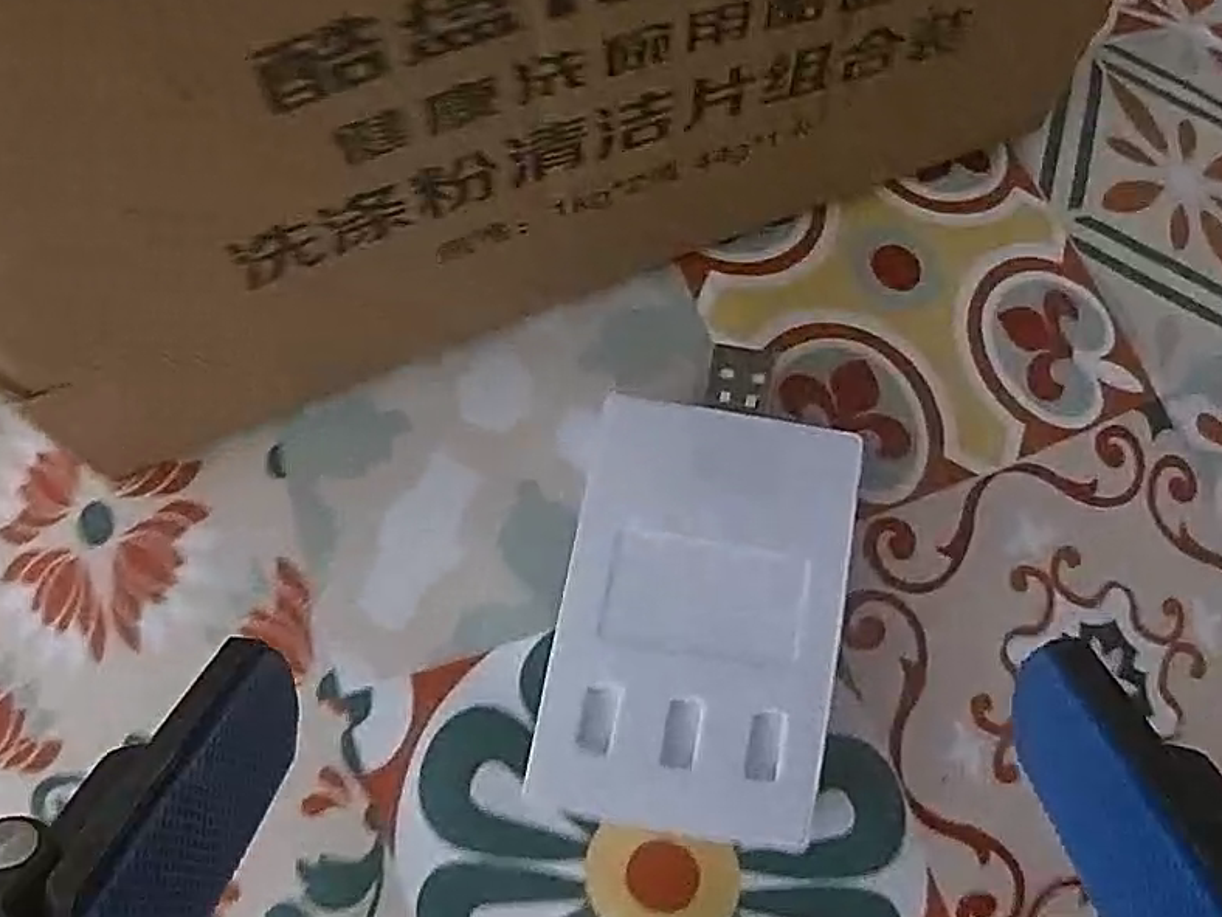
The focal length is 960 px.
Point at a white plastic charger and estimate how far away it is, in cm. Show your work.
Location: (698, 621)
Edge pixels: (561, 599), (839, 648)
Size in pixels = sqrt((839 - 561)^2 + (648 - 599)^2) = 282 px
True size ≈ 4.8 cm
Depth = focal length * true size / size in pixels = 960 * 4.8 / 282 = 16.3 cm
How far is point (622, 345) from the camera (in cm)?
19.6
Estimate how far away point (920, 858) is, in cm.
15.5
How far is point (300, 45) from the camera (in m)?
0.105
